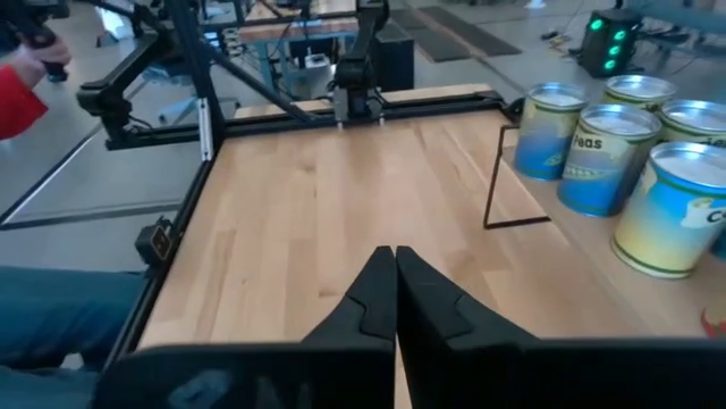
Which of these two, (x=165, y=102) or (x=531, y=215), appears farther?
(x=165, y=102)

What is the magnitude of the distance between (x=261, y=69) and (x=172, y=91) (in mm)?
1541

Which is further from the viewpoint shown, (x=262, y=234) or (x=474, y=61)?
(x=474, y=61)

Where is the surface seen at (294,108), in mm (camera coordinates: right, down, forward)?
(-173, -242, 939)

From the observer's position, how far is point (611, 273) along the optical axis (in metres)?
0.33

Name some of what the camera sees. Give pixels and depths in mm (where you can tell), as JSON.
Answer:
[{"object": "cans", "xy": [618, 148], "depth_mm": 340}, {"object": "red sleeve", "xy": [17, 84]}]

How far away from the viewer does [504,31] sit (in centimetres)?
447.9

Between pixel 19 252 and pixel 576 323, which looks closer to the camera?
pixel 576 323

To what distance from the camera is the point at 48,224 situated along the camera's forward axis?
1870 millimetres

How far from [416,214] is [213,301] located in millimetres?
352

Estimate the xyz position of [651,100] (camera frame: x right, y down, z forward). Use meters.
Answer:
(0.314, -0.112, 0.396)

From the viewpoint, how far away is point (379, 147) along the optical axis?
0.85m

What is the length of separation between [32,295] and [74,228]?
1.49m

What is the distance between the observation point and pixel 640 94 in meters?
0.40

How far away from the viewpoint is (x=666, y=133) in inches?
14.14

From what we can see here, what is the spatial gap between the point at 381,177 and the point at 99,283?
556 mm

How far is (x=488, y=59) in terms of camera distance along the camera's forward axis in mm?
3714

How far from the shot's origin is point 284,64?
291.6 centimetres
